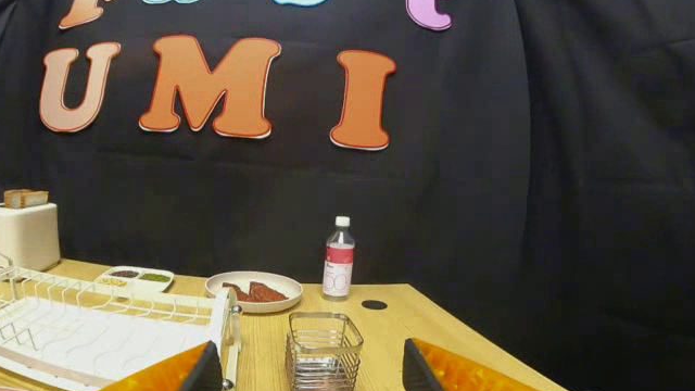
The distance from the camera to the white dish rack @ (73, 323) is 0.357 metres.
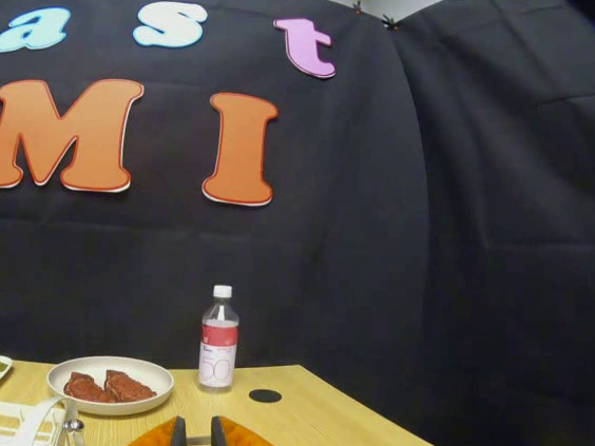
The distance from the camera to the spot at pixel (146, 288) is 0.612 metres.
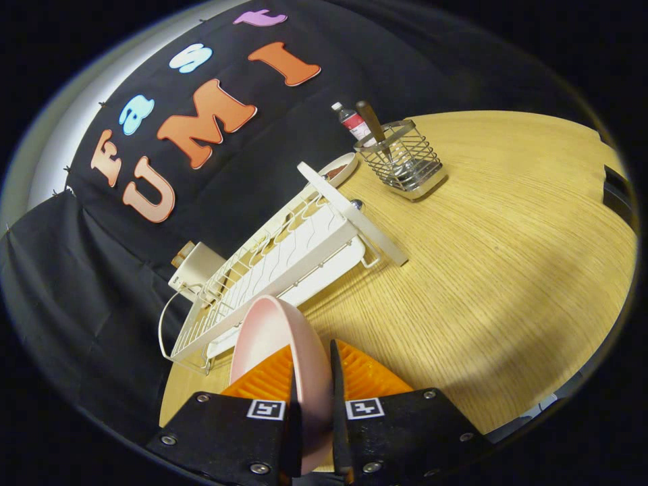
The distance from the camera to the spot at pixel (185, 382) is 0.335 metres.
